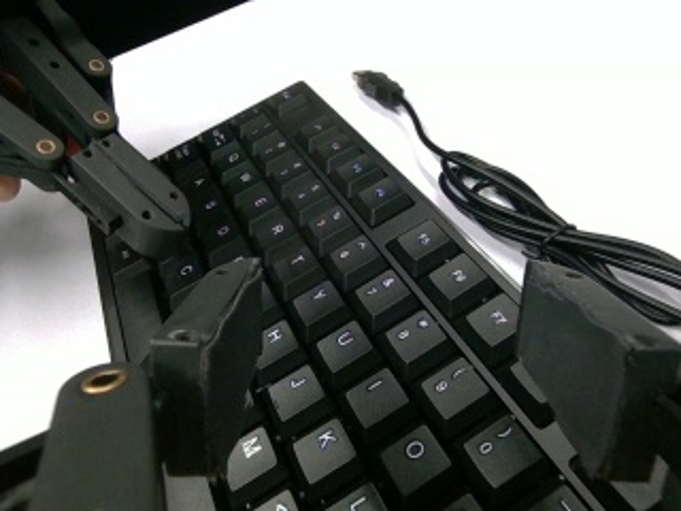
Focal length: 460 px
Operator: Report the depth value at the spot at (77, 94). Report lengths in millimetres. A rough figure will do. Spell it out.
Robot: one hundred fifty-nine millimetres
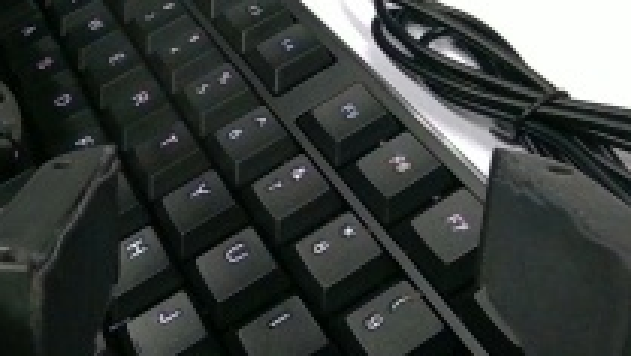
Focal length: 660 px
Operator: Report the depth value at the spot at (357, 224). Report lengths in millimetres. A rough figure will do. Spell it out.
Robot: one hundred thirty-nine millimetres
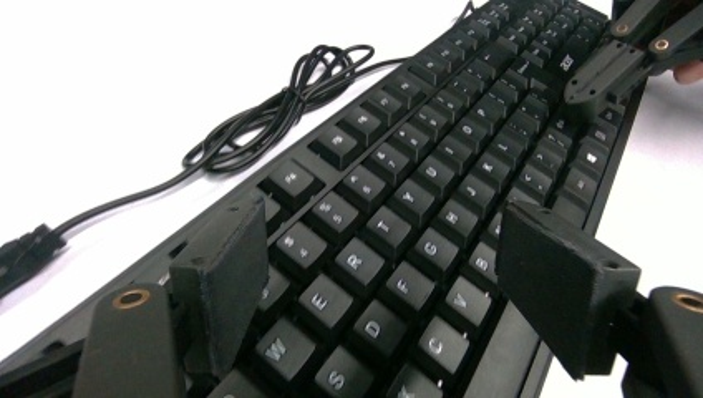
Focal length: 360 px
Operator: Report the depth value at the spot at (166, 121). Report lengths in millimetres. A rough figure will do. Spell it out.
Robot: one hundred seventy-six millimetres
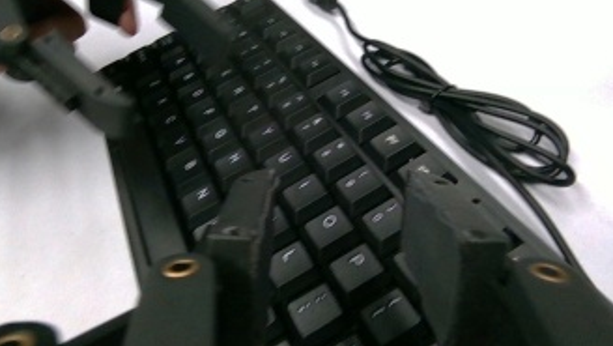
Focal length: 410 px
Operator: Report the depth value at the spot at (285, 253). Report lengths in millimetres. A rough figure will do. Spell it out.
Robot: one hundred forty-five millimetres
